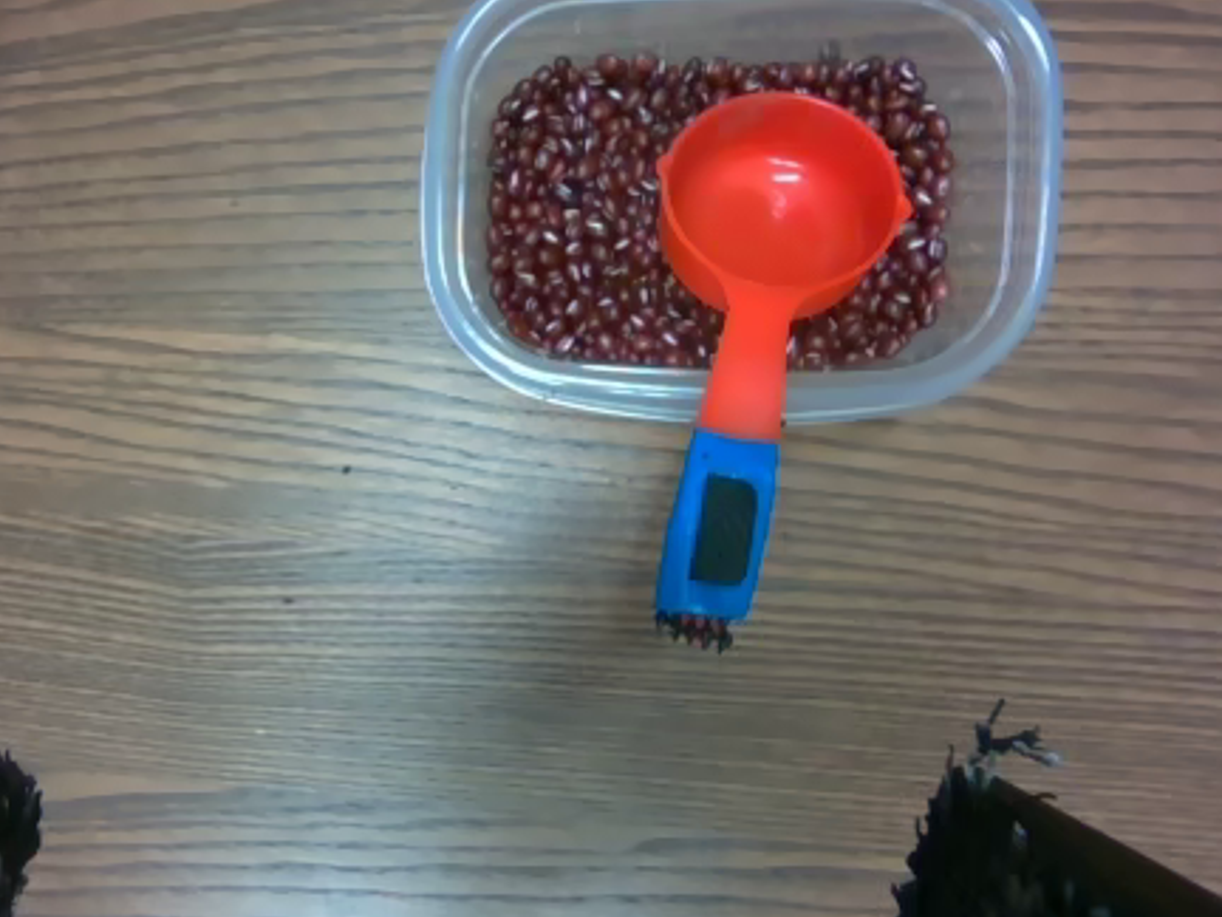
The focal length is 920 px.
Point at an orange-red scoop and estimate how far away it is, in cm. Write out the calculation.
Pixel: (784, 205)
Edges: (662, 202), (832, 303)
Size in pixels = √((832 − 662)² + (303 − 202)²) = 198 px
True size ≈ 5.6 cm
Depth = focal length × true size ÷ size in pixels = 920 × 5.6 ÷ 198 = 26.0 cm
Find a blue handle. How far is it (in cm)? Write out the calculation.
Pixel: (714, 544)
Edges: (695, 619), (742, 441)
Size in pixels = √((742 − 695)² + (619 − 441)²) = 184 px
True size ≈ 4.5 cm
Depth = focal length × true size ÷ size in pixels = 920 × 4.5 ÷ 184 = 22.5 cm
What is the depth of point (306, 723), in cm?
32.7
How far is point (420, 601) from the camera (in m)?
0.321
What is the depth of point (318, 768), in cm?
32.7
